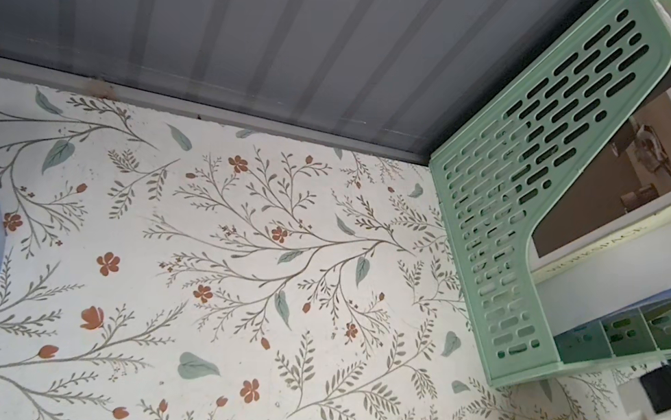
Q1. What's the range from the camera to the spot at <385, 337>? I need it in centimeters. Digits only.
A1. 43.6

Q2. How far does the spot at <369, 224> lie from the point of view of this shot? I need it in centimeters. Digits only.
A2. 48.5

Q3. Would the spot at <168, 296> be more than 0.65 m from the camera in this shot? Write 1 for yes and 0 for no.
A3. 0

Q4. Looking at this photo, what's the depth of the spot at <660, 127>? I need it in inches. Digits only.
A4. 13.6

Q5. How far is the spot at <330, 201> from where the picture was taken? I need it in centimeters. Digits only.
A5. 47.4

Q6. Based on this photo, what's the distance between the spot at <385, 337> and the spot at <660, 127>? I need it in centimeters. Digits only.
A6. 27.5

